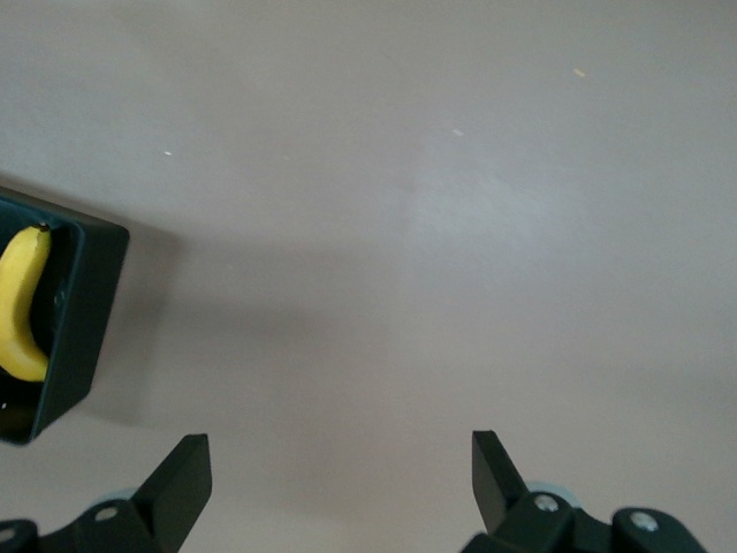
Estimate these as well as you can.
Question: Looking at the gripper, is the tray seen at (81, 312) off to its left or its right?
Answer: left

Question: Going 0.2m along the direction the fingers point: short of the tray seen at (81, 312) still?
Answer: yep

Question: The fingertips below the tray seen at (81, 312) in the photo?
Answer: yep

